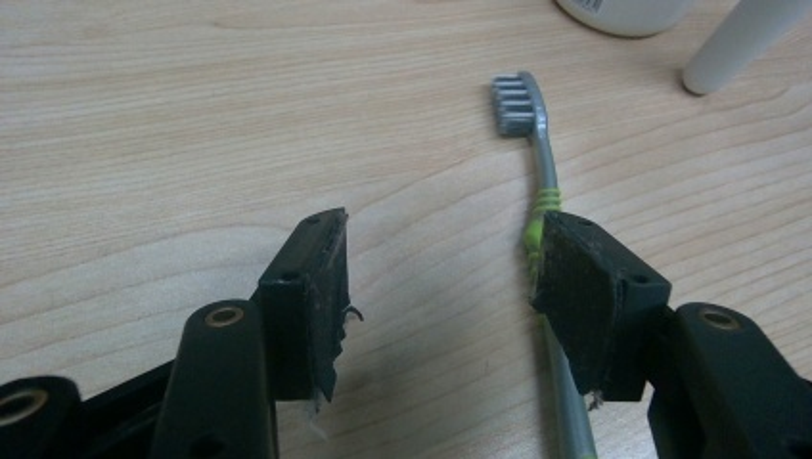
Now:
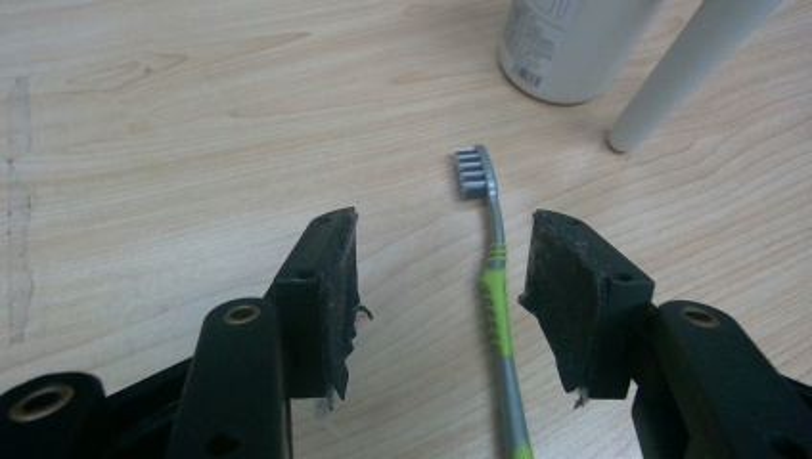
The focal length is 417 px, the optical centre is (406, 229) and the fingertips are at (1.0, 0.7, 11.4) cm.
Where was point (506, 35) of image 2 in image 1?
out of view
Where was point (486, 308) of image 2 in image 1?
[533, 271]
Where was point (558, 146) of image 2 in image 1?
[619, 83]
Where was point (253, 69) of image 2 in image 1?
out of view
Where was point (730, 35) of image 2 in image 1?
out of view
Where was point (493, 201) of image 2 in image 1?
[542, 138]
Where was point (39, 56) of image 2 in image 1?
out of view
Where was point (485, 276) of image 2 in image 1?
[531, 230]
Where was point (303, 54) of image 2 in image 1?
out of view
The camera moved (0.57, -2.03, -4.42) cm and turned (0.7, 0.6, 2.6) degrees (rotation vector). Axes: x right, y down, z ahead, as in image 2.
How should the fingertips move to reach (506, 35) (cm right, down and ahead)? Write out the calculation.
Match in image 1: out of view, so can't triangulate
Depth ~ 23.3 cm
Right of the camera ~ 5.7 cm
Down from the camera ~ -11.0 cm
Offset = (right, down, depth) - fingertips = (5.7, -11.0, 23.3) - (1.0, 0.7, 11.4) = (4.7, -11.7, 11.9) cm
Would the fingertips close on that exact spot? no
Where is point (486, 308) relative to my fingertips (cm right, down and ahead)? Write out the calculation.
Match in image 1: (533, 271)
Lens distortion: small
Corrected for the turn = (533, 271) rotated by (-0.7, -0.6, -2.6) degrees = (530, 270)
Disparity in x = 530 - 486 = 44 px
Pixels from centre = 530 - 406 = 124 px
Depth = (focal length * move right - pixels from centre * move ahead) / disparity = (417 * 0.57 - 124 * (-4.42)) / 44 = (237.69 - (-548.08)) / 44 = 785.77 / 44 = 17.9 cm
Right of the camera = (x - centre x) * depth / focal length = (486 - 406) * 17.9 / 417 = 3.4 cm
Down from the camera = (y - centre y) * depth / focal length = (308 - 229) * 17.9 / 417 = 3.4 cm
Offset = (right, down, depth) - fingertips = (3.4, 3.4, 17.9) - (1.0, 0.7, 11.4) = (2.4, 2.7, 6.5) cm
Would the fingertips close on that exact spot? no
